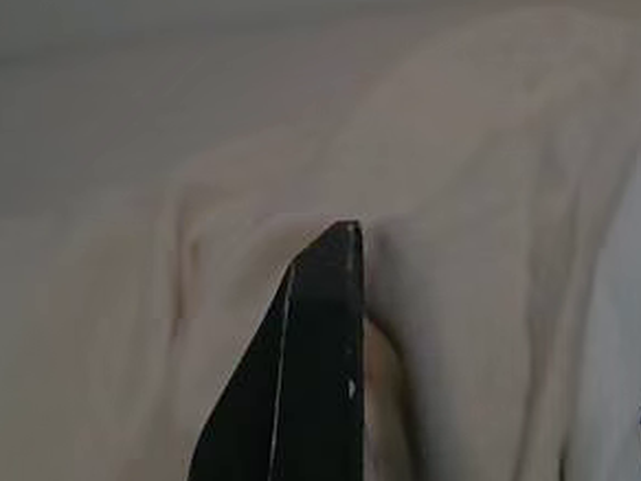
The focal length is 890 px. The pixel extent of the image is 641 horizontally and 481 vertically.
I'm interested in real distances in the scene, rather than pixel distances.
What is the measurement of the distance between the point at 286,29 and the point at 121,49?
16.0 cm

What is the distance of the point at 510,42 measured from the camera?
17.1cm

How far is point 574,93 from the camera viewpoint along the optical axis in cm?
15.0

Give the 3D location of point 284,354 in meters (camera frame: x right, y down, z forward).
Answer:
(-0.003, 0.010, 0.082)

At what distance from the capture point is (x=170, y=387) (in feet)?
0.48

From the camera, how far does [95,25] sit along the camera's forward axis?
2.782ft

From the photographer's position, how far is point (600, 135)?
136 millimetres

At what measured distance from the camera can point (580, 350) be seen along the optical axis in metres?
0.09

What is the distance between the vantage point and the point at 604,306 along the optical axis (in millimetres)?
93

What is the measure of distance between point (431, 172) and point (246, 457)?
0.08 meters

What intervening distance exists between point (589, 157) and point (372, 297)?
0.05 metres

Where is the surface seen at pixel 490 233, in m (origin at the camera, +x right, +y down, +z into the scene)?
(0.021, -0.001, 0.111)

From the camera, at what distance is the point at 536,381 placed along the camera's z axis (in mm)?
90

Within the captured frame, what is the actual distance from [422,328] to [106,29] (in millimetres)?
812

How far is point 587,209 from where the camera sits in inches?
4.52

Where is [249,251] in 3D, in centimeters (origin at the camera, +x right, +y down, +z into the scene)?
(-1.2, 0.2, 15.7)
